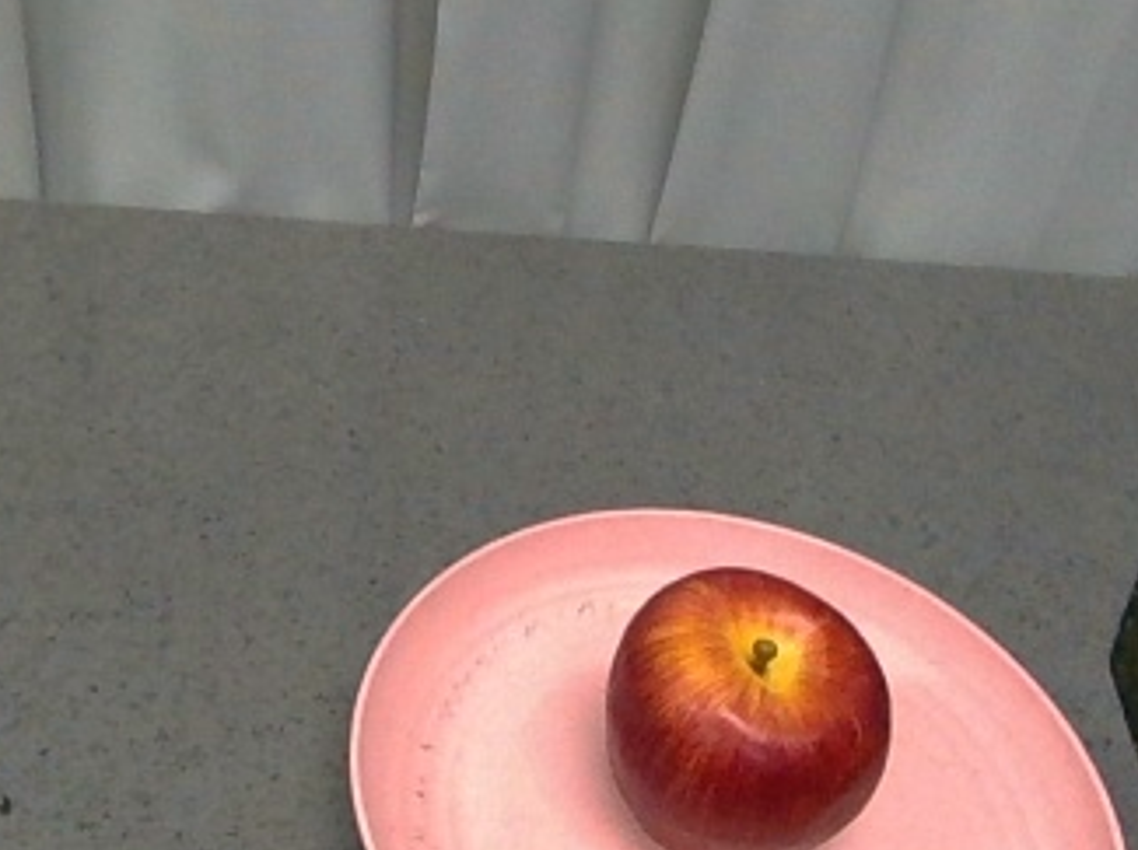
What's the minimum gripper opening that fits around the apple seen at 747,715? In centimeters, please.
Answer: approx. 8.1 centimeters
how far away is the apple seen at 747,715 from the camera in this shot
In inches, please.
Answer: approx. 14.8 inches
